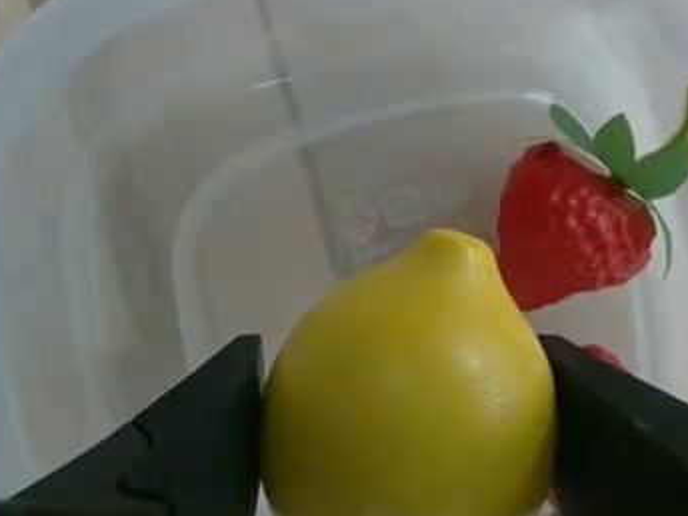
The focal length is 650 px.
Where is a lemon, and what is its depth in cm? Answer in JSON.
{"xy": [407, 397], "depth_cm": 8.1}
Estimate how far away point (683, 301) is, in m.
0.17
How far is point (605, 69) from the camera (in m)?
0.16
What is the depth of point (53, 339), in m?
0.14
